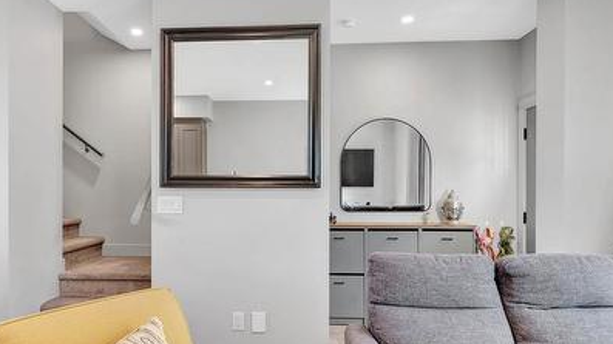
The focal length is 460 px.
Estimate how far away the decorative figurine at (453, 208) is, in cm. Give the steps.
Opposite edges: (451, 189), (451, 222)
Physical size ~ 31.5 cm
Apparent size = 222 - 189 = 33 px
Distance = focal length * physical size / apparent size = 460 * 31.5 / 33 = 439.1 cm
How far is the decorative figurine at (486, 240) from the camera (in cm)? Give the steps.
Opposite edges: (487, 225), (493, 260)
Physical size ~ 30.4 cm
Apparent size = sqrt((493 - 487)**2 + (260 - 225)**2) = 36 px
Distance = focal length * physical size / apparent size = 460 * 30.4 / 36 = 388.4 cm
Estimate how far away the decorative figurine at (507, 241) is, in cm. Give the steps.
Opposite edges: (506, 225), (506, 255)
Physical size ~ 27.4 cm
Apparent size = 255 - 225 = 30 px
Distance = focal length * physical size / apparent size = 460 * 27.4 / 30 = 420.1 cm
